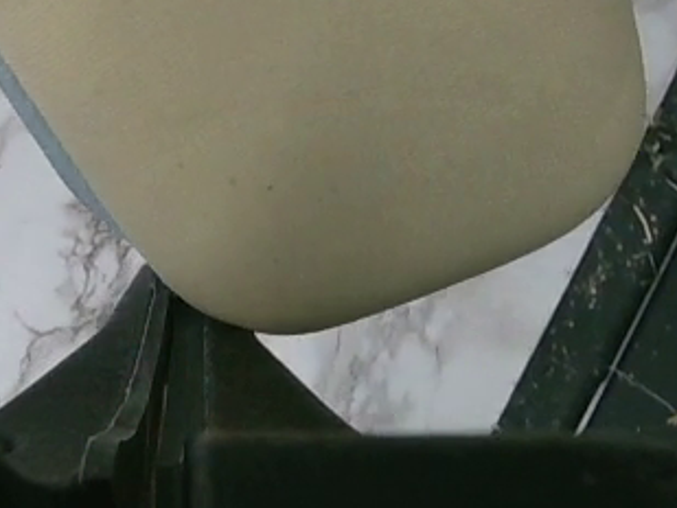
Tell me the distance from the viewpoint to pixel column 104, row 368. Report lengths in mm. 94 mm.
How much distance separates the camera from pixel column 509, row 248? Report lengths in mm. 120 mm.
From where the camera is, is pixel column 610, row 152 the more distant one compared to pixel column 636, row 436? No.
